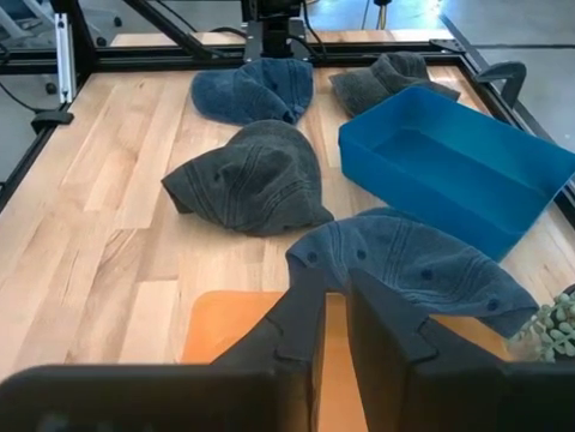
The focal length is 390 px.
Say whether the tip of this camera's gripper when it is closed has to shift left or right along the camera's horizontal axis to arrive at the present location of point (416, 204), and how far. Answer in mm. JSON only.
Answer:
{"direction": "right", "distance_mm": 143}

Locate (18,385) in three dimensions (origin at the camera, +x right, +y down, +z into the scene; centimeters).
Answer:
(-2.4, 1.5, 3.5)

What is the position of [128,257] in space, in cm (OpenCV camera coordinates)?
(-17.9, 4.7, 44.7)

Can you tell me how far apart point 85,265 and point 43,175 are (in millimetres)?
192

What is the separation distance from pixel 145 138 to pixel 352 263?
416 millimetres

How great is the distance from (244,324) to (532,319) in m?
0.264

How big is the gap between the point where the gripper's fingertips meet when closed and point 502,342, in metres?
0.291

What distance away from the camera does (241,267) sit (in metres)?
0.434

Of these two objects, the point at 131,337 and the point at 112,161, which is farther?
the point at 112,161

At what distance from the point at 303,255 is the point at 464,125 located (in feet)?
1.219

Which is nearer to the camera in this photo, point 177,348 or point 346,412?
point 346,412

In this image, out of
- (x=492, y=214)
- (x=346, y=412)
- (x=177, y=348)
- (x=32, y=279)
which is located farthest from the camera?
(x=492, y=214)

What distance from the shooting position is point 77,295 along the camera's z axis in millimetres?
413

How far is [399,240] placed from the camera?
0.358 meters

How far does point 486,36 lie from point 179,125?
9.819ft

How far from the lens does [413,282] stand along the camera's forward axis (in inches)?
12.60

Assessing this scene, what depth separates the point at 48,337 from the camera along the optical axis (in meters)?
0.382

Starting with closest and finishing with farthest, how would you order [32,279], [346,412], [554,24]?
1. [346,412]
2. [32,279]
3. [554,24]

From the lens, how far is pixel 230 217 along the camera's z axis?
455 mm

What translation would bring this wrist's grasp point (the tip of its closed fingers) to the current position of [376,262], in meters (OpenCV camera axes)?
(0.065, 0.022, 0.237)

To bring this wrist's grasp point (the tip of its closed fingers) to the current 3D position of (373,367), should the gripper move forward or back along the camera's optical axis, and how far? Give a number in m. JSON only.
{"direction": "back", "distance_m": 0.027}

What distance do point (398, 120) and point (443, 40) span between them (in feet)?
1.049

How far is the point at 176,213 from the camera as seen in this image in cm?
49.3

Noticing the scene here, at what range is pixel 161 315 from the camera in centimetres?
39.6

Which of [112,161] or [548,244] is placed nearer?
[548,244]

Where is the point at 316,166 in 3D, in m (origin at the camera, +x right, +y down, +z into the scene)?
(0.041, -0.068, 0.533)

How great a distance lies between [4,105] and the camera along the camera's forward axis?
700 mm
